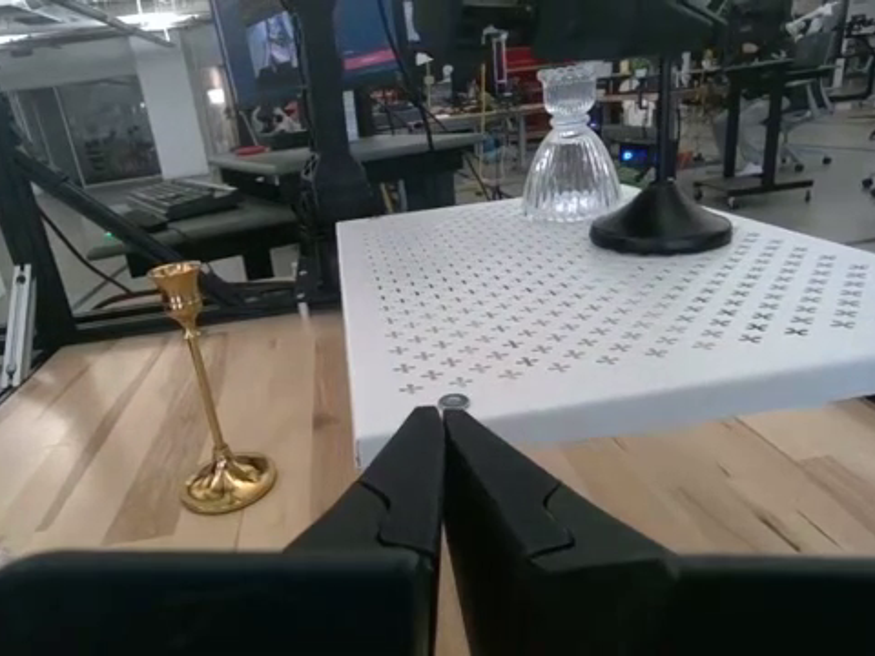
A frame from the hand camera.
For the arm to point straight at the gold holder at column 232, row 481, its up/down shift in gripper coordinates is 18.7 cm down.
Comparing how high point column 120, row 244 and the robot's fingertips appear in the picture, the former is higher.
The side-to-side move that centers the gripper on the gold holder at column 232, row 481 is 11.9 cm left.
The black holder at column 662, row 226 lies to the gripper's right.
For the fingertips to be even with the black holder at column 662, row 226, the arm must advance 20.2 cm.
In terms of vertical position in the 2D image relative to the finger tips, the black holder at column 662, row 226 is further up.
